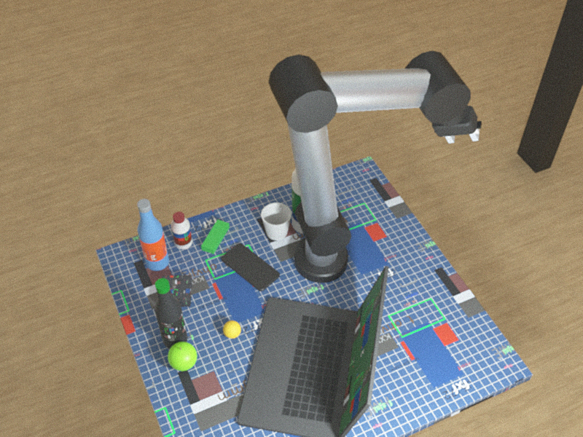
Roughly how long would you say the cup at (276,220) is (cm)? Number only.
10

What does the bottle at (169,315) measure across (cm)? Number only.
6

Grasp planning: width of the cup at (276,220) (cm)? Number only.
7

What's the camera depth reading for the bottle at (169,315) (cm)? Number only.
164

